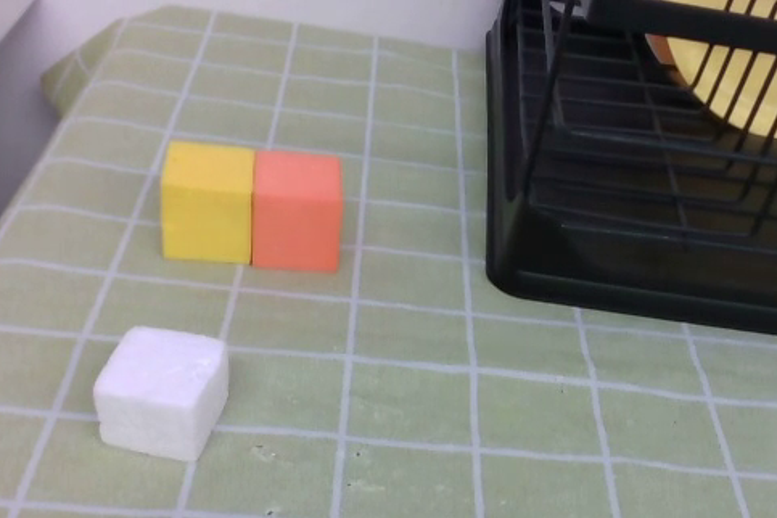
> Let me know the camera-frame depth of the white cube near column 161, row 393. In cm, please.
31.9 centimeters
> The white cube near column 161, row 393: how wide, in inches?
1.7 inches
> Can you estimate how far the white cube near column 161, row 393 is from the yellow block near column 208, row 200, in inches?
4.5 inches
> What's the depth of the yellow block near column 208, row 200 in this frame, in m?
0.399 meters
